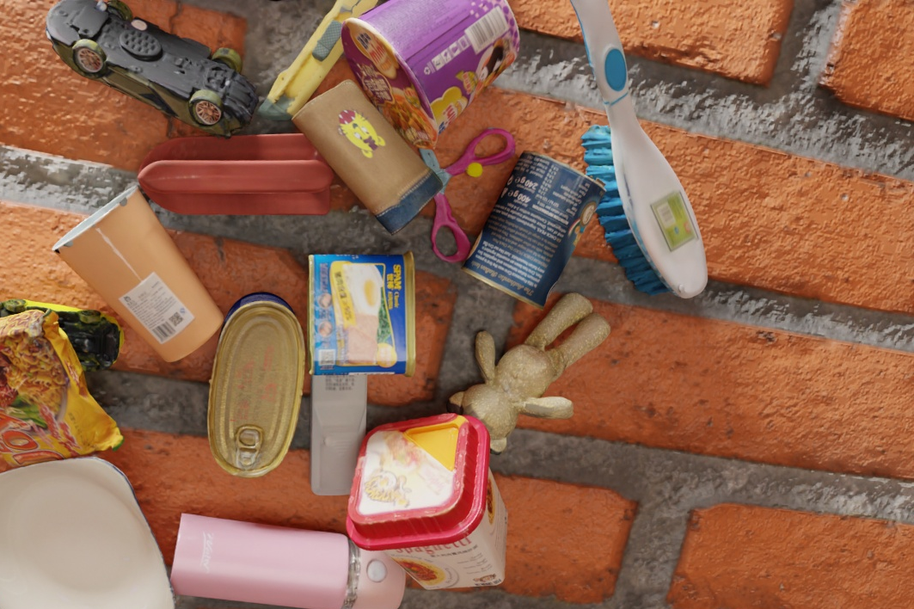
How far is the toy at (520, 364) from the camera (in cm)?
68.2
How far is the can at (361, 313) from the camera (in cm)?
63.8
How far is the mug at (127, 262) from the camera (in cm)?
60.7
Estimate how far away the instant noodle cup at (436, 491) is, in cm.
65.3
